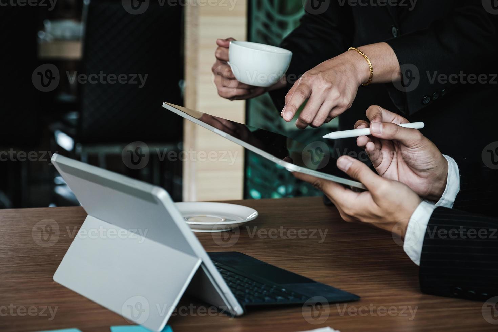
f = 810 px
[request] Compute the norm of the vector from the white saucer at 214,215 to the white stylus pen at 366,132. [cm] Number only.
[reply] 29.7
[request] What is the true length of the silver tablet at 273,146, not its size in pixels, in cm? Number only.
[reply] 28.0
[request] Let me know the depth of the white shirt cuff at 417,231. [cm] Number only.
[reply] 97.9
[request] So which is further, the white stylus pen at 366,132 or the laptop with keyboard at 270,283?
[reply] white stylus pen
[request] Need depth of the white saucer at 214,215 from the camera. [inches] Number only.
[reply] 50.2
